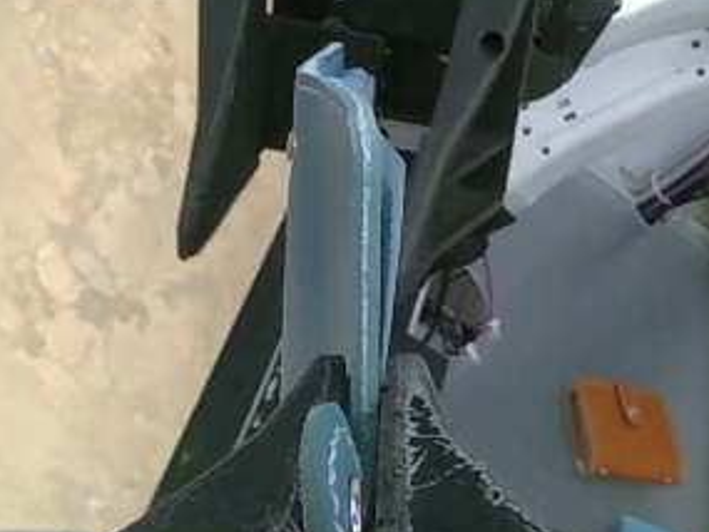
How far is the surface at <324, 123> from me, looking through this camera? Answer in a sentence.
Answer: It's 5.7 inches away.
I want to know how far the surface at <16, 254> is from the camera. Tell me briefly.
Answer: Roughly 24.2 inches.
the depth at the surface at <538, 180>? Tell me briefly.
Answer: About 24.4 inches from the camera.
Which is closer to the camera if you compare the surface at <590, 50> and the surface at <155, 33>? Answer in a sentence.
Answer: The nearer one is the surface at <590, 50>.
